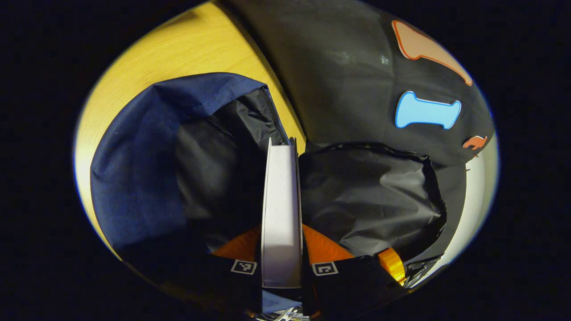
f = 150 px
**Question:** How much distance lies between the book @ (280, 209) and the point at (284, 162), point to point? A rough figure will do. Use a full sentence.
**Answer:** A string stretched from the book @ (280, 209) to the point at (284, 162) would measure 6cm.

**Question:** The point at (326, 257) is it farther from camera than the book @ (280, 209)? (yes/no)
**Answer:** no

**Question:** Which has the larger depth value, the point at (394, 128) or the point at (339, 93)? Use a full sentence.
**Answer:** Between the point at (394, 128) and the point at (339, 93), the object deeper in the scene is the point at (394, 128).

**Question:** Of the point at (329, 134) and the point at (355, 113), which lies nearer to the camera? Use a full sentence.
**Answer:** Comparing the point at (329, 134) with the point at (355, 113), the nearer to the camera is the point at (355, 113).

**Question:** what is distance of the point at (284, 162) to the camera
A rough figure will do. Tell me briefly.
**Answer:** The point at (284, 162) sits 16cm from the camera.

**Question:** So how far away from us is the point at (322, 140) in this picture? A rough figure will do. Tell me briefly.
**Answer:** The camera depth at the point at (322, 140) is 54cm.

